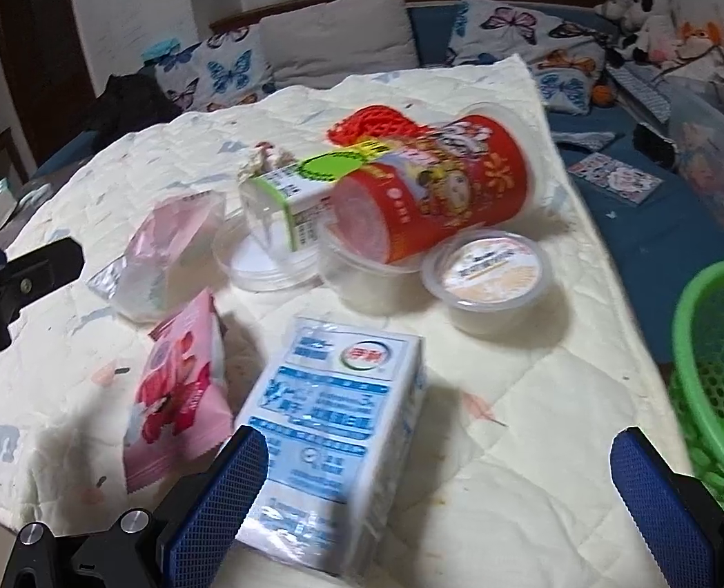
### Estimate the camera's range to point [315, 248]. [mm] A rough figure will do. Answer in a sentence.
Point [315, 248] has a depth from the camera of 278 millimeters.

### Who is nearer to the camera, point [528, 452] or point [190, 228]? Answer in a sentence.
Looking at point [528, 452] and point [190, 228], what sits nearer the lens is point [528, 452].

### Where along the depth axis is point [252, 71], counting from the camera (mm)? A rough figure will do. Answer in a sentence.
The distance between the lens and point [252, 71] is 1562 millimeters.

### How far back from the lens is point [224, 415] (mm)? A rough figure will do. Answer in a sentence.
The estimated depth of point [224, 415] from the camera is 166 millimeters.

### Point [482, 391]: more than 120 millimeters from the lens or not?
Yes

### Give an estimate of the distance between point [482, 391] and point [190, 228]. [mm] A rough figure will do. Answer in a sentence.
Between point [482, 391] and point [190, 228], the distance is 224 millimeters.

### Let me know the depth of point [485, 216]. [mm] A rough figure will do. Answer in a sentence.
From where the picture was taken, point [485, 216] is about 244 millimeters away.

